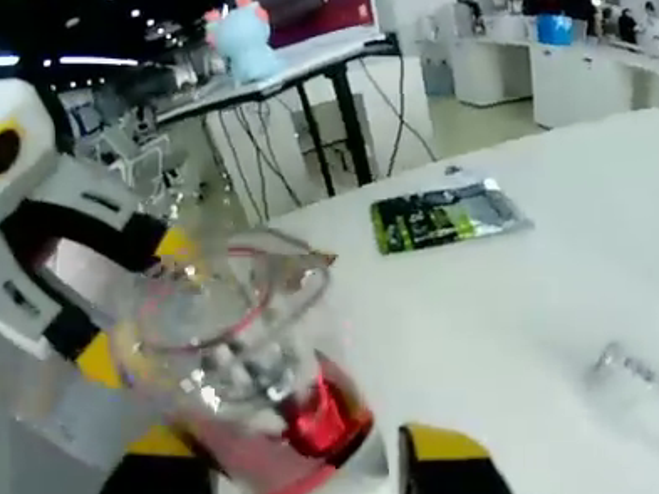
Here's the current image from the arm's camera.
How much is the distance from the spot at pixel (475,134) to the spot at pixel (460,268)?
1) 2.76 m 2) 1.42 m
1
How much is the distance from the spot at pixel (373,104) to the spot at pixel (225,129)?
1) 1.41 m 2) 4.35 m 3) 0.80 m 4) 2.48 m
3
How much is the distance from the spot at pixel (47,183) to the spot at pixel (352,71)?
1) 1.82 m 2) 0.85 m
1
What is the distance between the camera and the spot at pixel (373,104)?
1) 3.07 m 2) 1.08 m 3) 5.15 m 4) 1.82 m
4
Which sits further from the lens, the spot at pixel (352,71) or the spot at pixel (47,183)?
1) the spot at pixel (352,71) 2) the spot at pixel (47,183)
1
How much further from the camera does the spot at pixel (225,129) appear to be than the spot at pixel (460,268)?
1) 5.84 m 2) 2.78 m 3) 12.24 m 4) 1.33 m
4
